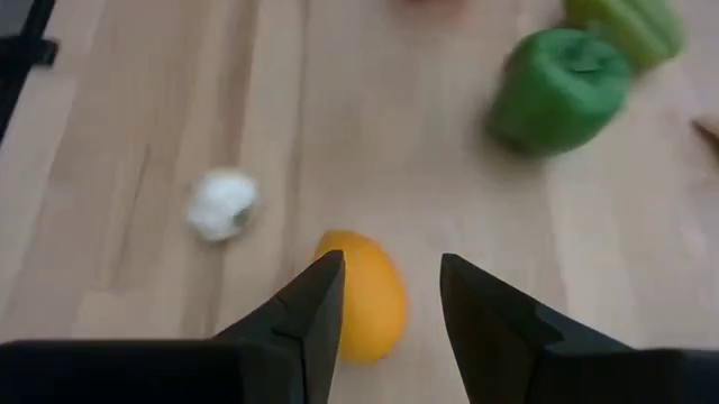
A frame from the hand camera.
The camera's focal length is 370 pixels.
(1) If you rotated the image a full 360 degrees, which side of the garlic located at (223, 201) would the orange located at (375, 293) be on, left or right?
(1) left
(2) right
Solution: 2
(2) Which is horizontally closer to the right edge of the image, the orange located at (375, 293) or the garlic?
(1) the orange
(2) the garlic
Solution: 1
